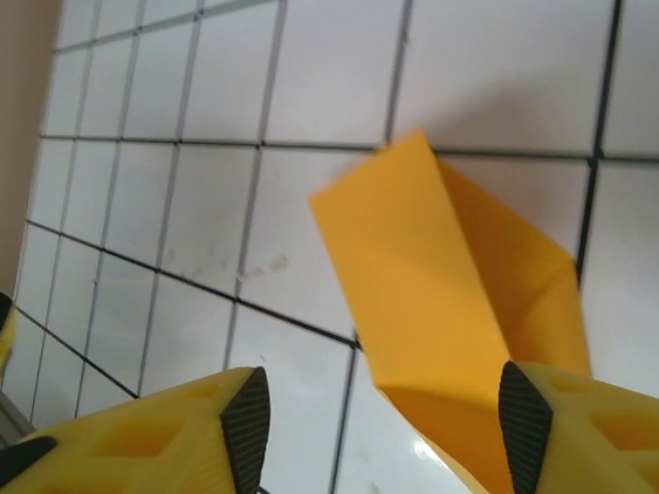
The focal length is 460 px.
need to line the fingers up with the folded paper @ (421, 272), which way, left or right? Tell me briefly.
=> The folded paper @ (421, 272) is positioned to the gripper's right.
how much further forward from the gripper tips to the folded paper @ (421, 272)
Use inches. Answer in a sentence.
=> Along the gripper's pointing direction, the folded paper @ (421, 272) lies ahead of the fingertips by 3.3 in.
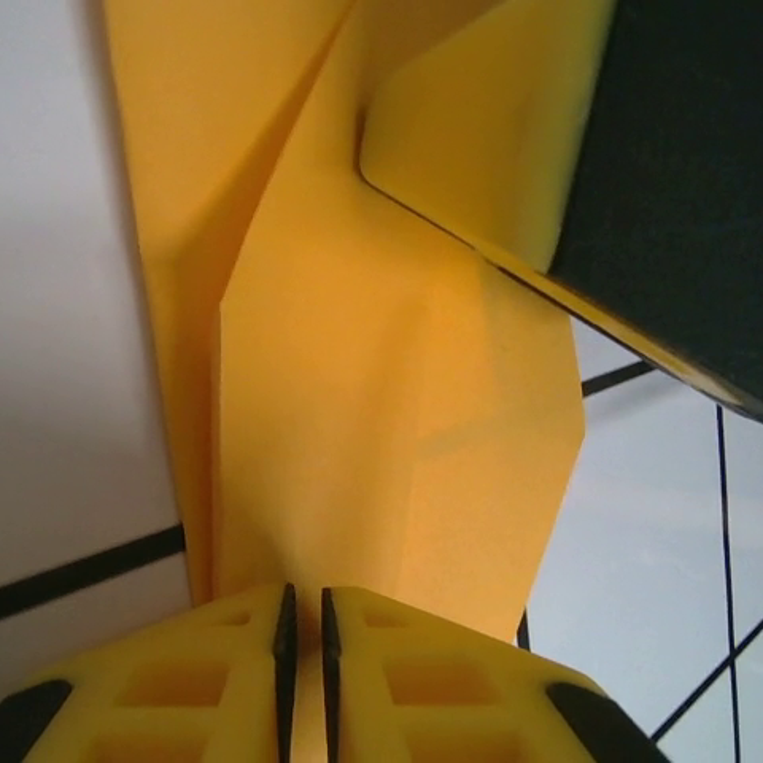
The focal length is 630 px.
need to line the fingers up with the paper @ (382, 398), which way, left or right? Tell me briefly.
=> The paper @ (382, 398) is positioned to the gripper's right.
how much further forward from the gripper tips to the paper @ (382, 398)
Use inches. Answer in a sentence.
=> Along the gripper's pointing direction, the paper @ (382, 398) lies ahead of the fingertips by 1.0 in.
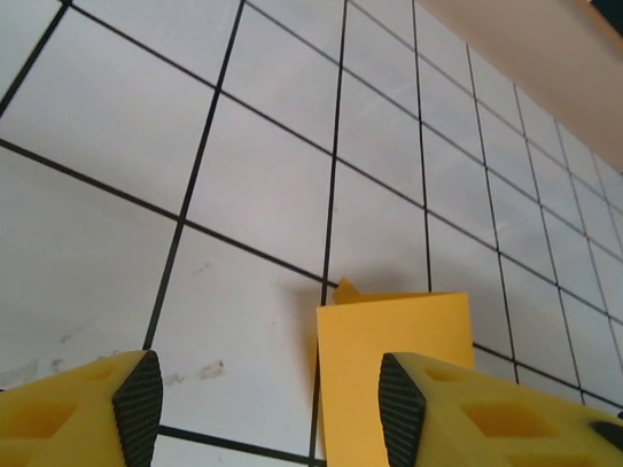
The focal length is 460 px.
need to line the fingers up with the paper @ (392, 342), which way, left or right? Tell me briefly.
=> The paper @ (392, 342) is positioned to the gripper's right.
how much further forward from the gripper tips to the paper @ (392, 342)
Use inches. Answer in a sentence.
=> Along the gripper's pointing direction, the paper @ (392, 342) lies ahead of the fingertips by 4.8 in.
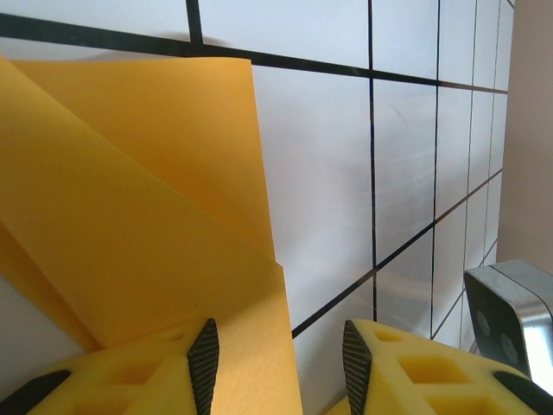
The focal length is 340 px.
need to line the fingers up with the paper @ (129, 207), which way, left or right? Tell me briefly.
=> The paper @ (129, 207) is positioned to the gripper's left.
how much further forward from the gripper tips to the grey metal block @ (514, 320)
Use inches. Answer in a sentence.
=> Along the gripper's pointing direction, the grey metal block @ (514, 320) lies ahead of the fingertips by 0.8 in.
